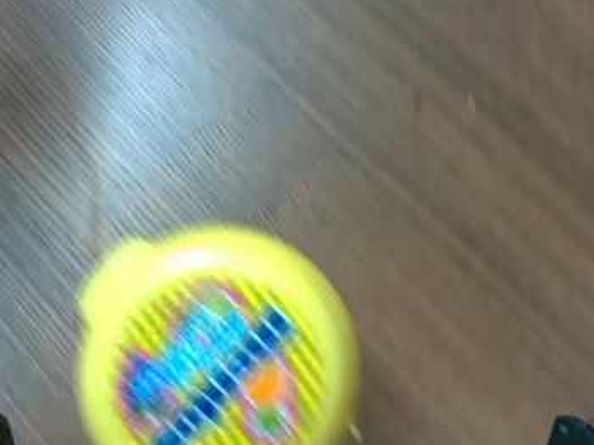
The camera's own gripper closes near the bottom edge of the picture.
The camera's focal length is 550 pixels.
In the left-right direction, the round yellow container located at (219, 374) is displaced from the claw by 0.4in to the left.
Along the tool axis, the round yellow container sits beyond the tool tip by 0.3in.
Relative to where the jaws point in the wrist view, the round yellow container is 0.3in up.
